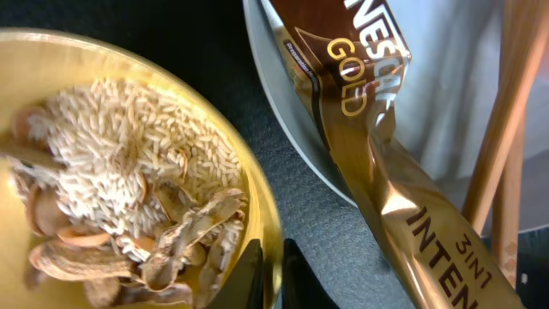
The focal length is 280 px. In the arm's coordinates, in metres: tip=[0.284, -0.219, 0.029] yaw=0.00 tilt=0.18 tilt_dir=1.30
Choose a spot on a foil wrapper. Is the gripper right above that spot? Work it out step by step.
Foil wrapper: pixel (369, 129)
Spot straight below the gripper: (269, 204)
Error right in the image ~ 0.029 m
Error up in the image ~ 0.043 m
Image right, in the arm's axes = (cos(yaw), sin(yaw)) = (cos(0.00), sin(0.00)) = (1.000, 0.000)
Image up, in the arm's axes = (-sin(yaw), cos(yaw)) = (0.000, 1.000)
Move = error right * image right + error up * image up = 0.029 * (1.000, 0.000) + 0.043 * (0.000, 1.000) = (0.029, 0.043) m
Target = tip + move = (0.284, -0.219) + (0.029, 0.043) = (0.313, -0.176) m
Length of the move = sqrt(0.029**2 + 0.043**2) = 0.052 m
Lined up (within 0.02 m)? 0.052 >= 0.02, so no
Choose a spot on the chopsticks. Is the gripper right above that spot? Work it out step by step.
Chopsticks: pixel (506, 129)
Spot straight below the gripper: (269, 204)
Error right in the image ~ 0.079 m
Error up in the image ~ 0.042 m
Image right, in the arm's axes = (cos(yaw), sin(yaw)) = (cos(0.00), sin(0.00)) = (1.000, 0.000)
Image up, in the arm's axes = (-sin(yaw), cos(yaw)) = (0.000, 1.000)
Move = error right * image right + error up * image up = 0.079 * (1.000, 0.000) + 0.042 * (0.000, 1.000) = (0.079, 0.042) m
Target = tip + move = (0.284, -0.219) + (0.079, 0.042) = (0.363, -0.177) m
Length of the move = sqrt(0.079**2 + 0.042**2) = 0.089 m
Lined up (within 0.02 m)? 0.089 >= 0.02, so no
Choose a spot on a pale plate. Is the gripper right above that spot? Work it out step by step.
Pale plate: pixel (446, 86)
Spot straight below the gripper: (269, 204)
Error right in the image ~ 0.073 m
Error up in the image ~ 0.055 m
Image right, in the arm's axes = (cos(yaw), sin(yaw)) = (cos(0.00), sin(0.00)) = (1.000, 0.000)
Image up, in the arm's axes = (-sin(yaw), cos(yaw)) = (0.000, 1.000)
Move = error right * image right + error up * image up = 0.073 * (1.000, 0.000) + 0.055 * (0.000, 1.000) = (0.073, 0.055) m
Target = tip + move = (0.284, -0.219) + (0.073, 0.055) = (0.357, -0.164) m
Length of the move = sqrt(0.073**2 + 0.055**2) = 0.091 m
Lined up (within 0.02 m)? 0.091 >= 0.02, so no
